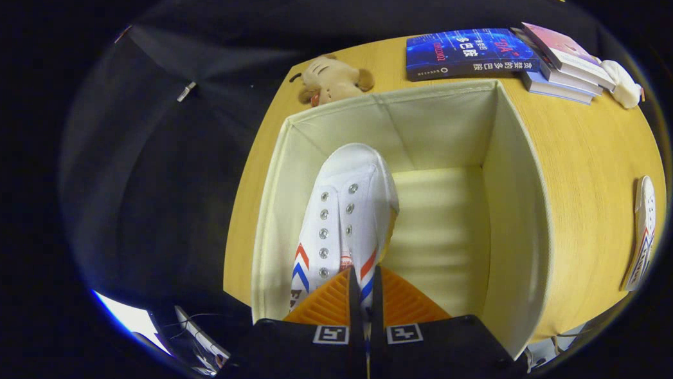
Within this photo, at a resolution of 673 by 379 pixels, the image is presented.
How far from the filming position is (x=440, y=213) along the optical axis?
0.24 m

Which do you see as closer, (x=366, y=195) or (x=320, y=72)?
(x=366, y=195)

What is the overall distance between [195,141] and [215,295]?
29.60 inches

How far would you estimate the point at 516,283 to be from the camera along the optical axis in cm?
9.2

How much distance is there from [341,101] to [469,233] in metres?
0.22

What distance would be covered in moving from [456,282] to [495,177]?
0.488ft

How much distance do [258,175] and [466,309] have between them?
1.663 ft

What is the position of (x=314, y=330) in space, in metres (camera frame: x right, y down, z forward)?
(-0.011, 0.064, 0.066)

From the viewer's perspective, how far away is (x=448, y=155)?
0.22 meters

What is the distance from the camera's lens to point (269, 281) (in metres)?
0.15

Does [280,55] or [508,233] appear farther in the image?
[280,55]

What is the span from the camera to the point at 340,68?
0.39 meters

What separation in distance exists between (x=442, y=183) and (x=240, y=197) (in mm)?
457

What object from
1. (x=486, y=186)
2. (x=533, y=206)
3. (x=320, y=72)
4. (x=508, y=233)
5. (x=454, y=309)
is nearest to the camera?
(x=533, y=206)

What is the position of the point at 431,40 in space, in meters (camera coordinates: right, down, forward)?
(0.194, -0.385, 0.319)

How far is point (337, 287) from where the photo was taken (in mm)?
113

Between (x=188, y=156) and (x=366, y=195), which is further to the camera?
(x=188, y=156)

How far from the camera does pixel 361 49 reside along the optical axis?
0.51 m

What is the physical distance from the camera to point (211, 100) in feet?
2.56

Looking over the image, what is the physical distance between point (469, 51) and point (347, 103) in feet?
1.07

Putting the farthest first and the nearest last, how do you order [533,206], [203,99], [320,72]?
[203,99]
[320,72]
[533,206]

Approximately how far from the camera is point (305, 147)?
21.1cm

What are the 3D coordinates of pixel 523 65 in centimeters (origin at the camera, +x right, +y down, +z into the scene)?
(31.5, -25.3, 19.0)
